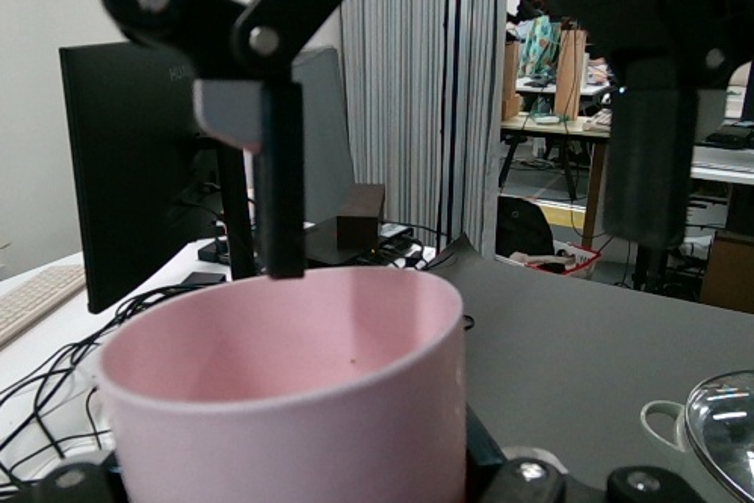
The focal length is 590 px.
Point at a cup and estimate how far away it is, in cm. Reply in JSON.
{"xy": [289, 434], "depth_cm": 8.5}
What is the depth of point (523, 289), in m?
1.08
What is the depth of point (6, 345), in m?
0.94
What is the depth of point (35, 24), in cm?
222.4
